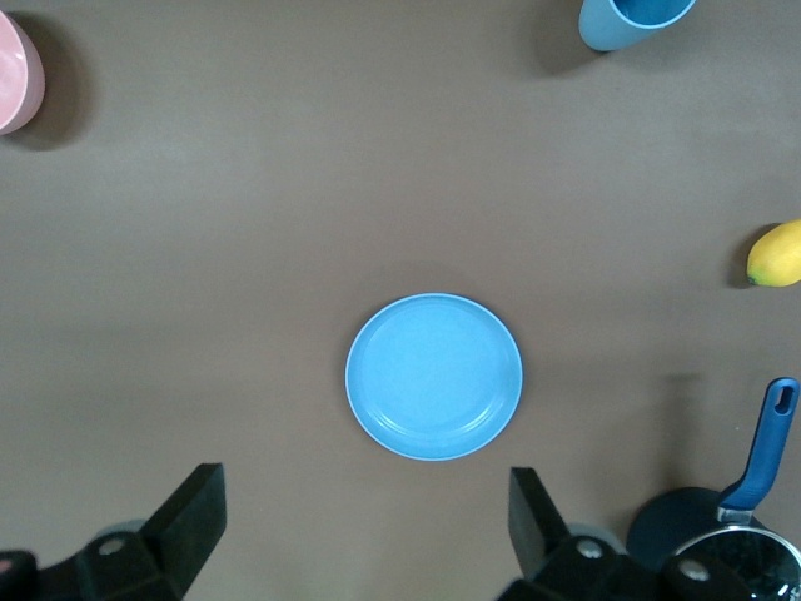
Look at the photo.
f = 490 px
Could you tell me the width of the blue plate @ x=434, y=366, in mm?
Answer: 200 millimeters
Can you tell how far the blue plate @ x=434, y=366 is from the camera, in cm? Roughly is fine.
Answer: 56 centimeters
